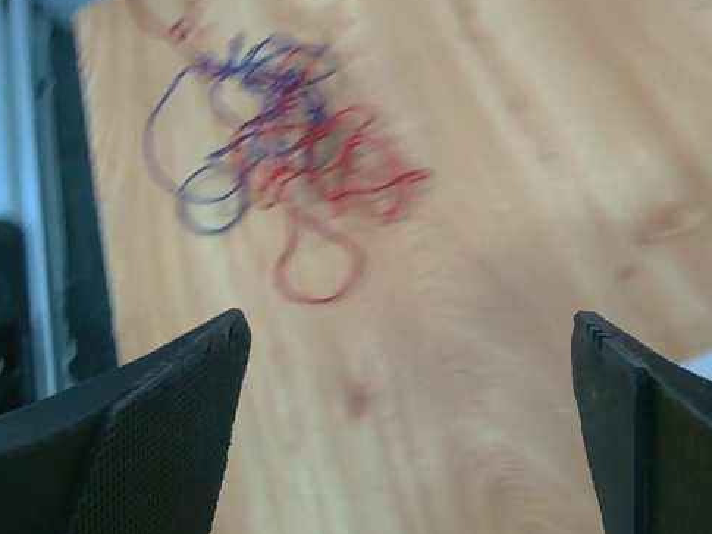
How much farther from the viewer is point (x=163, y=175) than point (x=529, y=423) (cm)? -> 11.7 cm
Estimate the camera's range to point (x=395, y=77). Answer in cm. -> 37.4 cm
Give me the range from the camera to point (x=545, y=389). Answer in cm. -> 28.2 cm
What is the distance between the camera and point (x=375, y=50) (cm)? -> 38.6 cm
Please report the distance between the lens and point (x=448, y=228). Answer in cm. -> 32.7 cm
